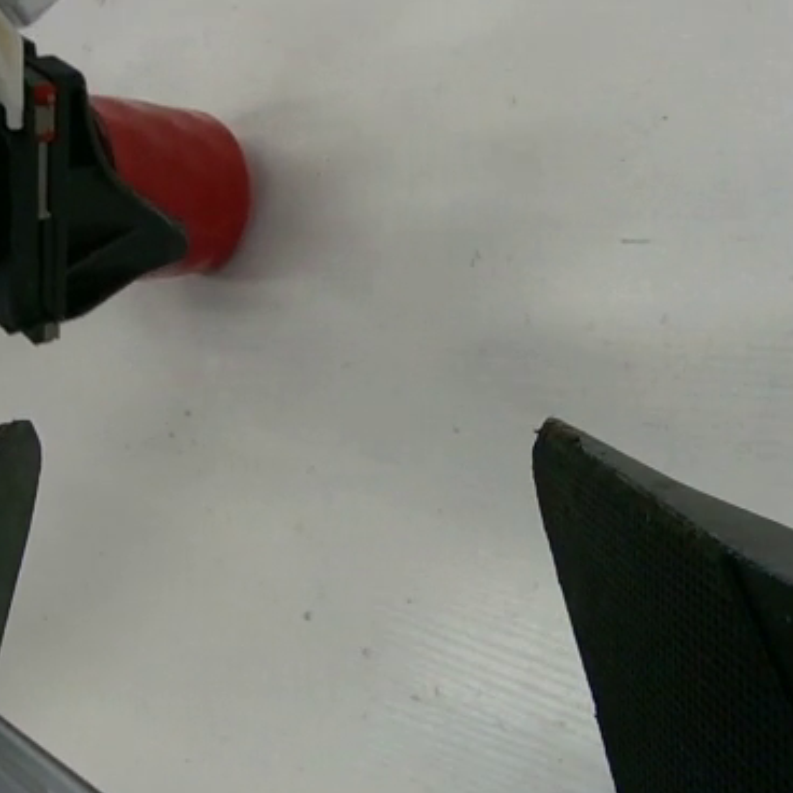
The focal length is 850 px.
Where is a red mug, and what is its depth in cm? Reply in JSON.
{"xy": [175, 184], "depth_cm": 38.6}
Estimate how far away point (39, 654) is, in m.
0.47
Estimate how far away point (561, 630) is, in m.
0.28
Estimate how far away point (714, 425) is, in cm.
26.0
